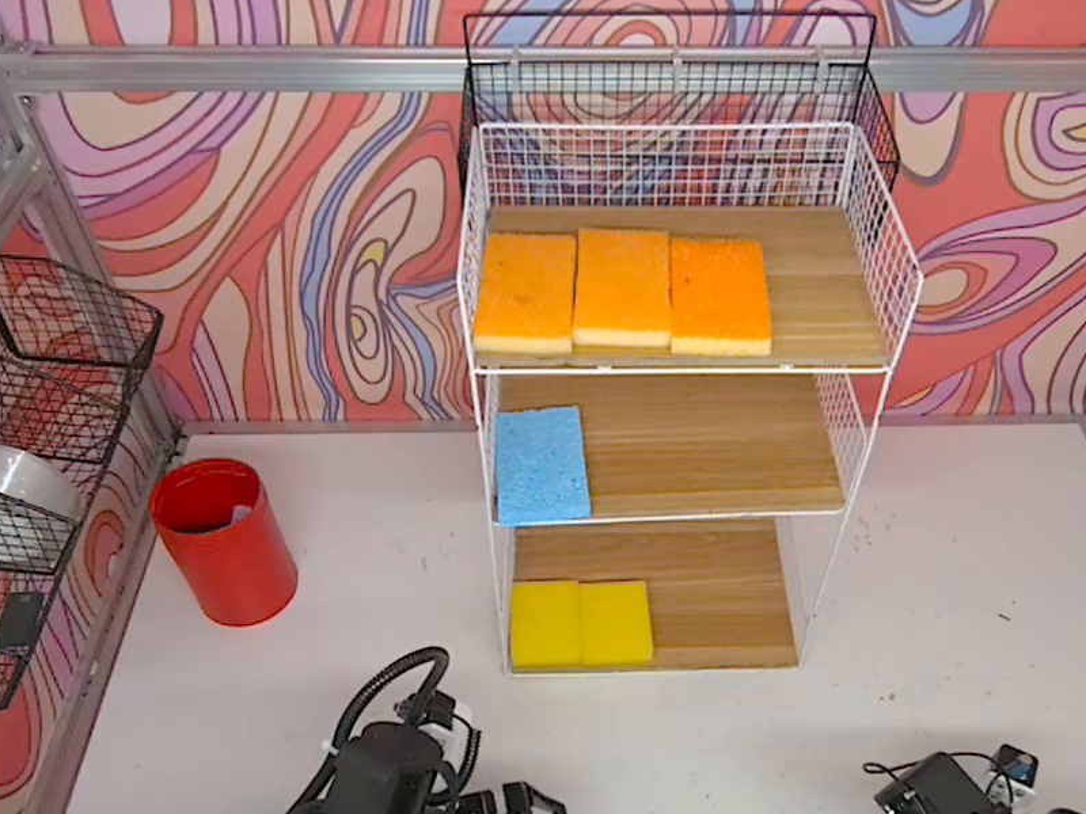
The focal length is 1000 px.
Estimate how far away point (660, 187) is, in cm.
105.5
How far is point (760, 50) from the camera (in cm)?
93.8
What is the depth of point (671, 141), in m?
1.02
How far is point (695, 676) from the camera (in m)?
1.02
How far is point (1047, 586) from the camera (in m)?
1.10
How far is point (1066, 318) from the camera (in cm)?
118.8
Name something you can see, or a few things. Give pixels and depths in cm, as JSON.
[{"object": "red plastic cup", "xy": [240, 570], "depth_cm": 103.2}]
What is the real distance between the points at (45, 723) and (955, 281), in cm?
108.7
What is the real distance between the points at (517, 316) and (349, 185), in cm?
44.2
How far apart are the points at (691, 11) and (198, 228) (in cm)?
55.6
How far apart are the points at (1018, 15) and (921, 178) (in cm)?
17.3
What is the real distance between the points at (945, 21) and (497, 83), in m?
0.42
